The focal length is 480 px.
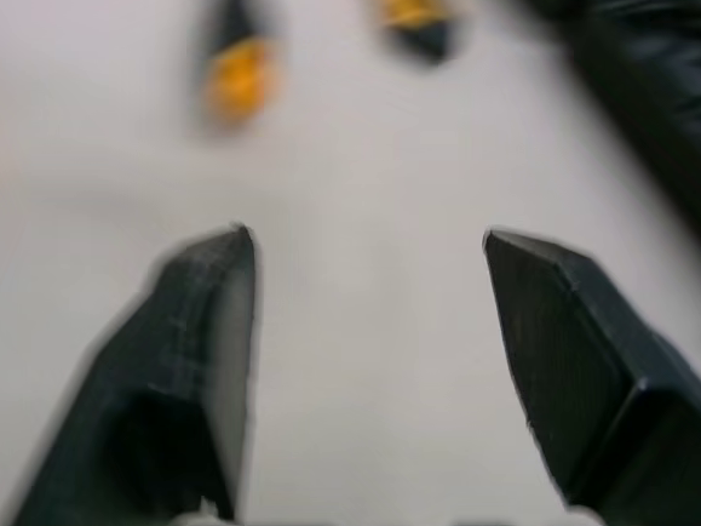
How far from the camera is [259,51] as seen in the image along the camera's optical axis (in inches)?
7.57

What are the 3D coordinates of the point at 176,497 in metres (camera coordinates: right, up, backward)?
(-0.024, -0.032, -0.063)

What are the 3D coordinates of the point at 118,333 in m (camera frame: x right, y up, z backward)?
(-0.030, -0.009, -0.060)

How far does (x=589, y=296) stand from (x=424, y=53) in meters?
0.19

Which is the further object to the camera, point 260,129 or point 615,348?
point 260,129

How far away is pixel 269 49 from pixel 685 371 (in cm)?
18.8

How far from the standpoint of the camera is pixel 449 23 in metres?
0.24

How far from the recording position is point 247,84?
18.2cm

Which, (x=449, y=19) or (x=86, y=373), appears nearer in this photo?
(x=86, y=373)

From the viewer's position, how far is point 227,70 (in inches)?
7.18

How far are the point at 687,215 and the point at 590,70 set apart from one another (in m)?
0.09

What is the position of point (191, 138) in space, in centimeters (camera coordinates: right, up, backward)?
(-5.7, 4.5, -17.0)

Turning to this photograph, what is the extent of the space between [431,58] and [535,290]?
7.18 inches

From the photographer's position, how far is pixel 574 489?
6.6 cm

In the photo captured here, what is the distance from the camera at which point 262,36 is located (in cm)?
19.8

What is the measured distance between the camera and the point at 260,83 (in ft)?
0.61

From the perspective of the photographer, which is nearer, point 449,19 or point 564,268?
point 564,268

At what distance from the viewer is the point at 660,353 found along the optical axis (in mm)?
59

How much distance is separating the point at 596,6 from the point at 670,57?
45 mm

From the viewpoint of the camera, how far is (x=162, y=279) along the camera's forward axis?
0.222ft
